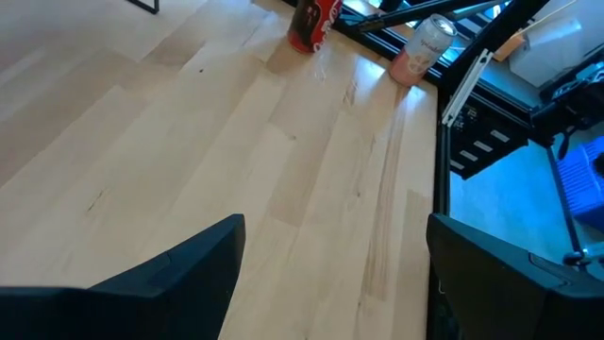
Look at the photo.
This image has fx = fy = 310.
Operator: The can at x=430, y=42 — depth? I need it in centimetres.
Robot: I'd estimate 52.3 centimeters.
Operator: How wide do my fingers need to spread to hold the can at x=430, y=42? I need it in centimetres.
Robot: Best guess: 5.9 centimeters.
